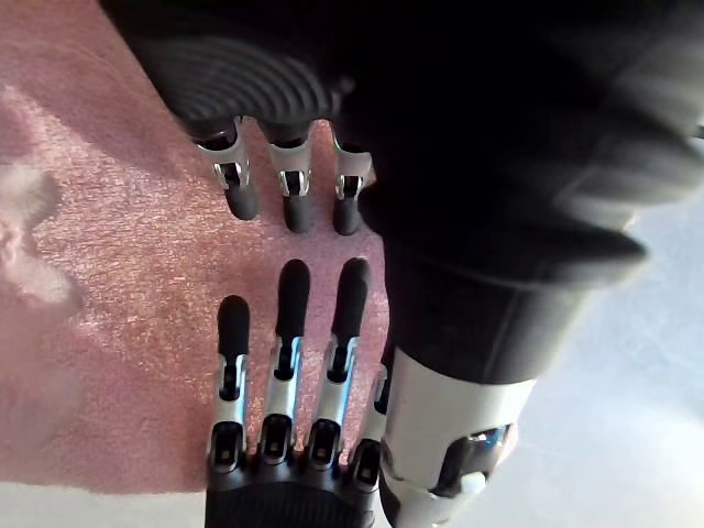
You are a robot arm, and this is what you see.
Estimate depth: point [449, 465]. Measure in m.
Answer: About 0.089 metres.
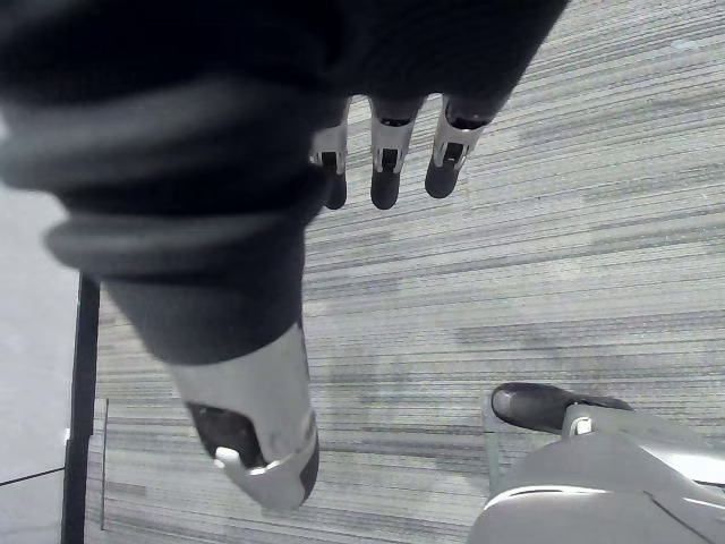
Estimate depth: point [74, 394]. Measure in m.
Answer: About 0.874 metres.
